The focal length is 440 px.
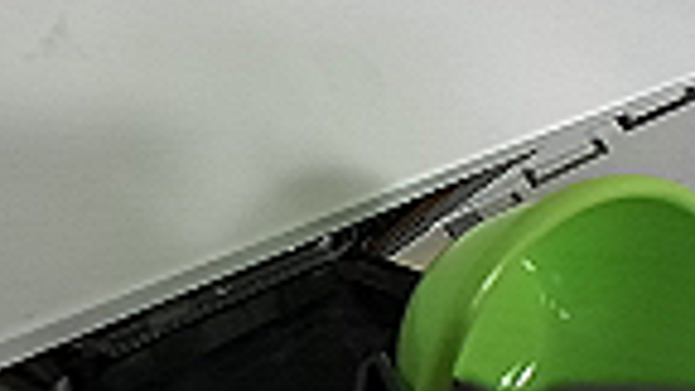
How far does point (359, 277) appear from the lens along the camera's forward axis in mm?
852

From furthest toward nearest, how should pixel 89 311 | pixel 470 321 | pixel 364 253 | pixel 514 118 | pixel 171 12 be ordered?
pixel 364 253
pixel 514 118
pixel 171 12
pixel 89 311
pixel 470 321

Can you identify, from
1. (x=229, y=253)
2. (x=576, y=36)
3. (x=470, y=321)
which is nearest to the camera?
(x=470, y=321)

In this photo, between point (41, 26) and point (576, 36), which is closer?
point (41, 26)

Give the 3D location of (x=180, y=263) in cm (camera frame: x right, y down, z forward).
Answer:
(-6.4, 2.6, 16.5)

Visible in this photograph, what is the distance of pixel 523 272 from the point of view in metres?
0.181

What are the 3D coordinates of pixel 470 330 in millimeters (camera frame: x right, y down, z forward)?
(31, 34, 114)

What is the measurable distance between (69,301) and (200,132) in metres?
0.085

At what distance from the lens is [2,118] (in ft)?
0.522

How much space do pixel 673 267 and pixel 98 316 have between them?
0.684 feet

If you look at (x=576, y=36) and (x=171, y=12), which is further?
(x=576, y=36)

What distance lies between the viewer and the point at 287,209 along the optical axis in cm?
19.3

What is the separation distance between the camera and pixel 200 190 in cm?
18.0

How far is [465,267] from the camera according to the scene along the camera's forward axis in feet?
0.419

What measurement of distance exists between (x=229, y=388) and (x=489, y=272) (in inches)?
24.84

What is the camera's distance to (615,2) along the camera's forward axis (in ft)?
1.448

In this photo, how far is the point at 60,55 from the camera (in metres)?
0.180

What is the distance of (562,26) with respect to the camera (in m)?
0.373

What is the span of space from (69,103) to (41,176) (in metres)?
0.034

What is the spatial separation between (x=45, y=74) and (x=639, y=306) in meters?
0.253

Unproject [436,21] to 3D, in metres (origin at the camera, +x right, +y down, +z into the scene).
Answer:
(0.061, -0.120, 0.303)

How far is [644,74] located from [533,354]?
0.324 m

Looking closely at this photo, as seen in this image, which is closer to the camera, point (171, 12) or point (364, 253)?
point (171, 12)
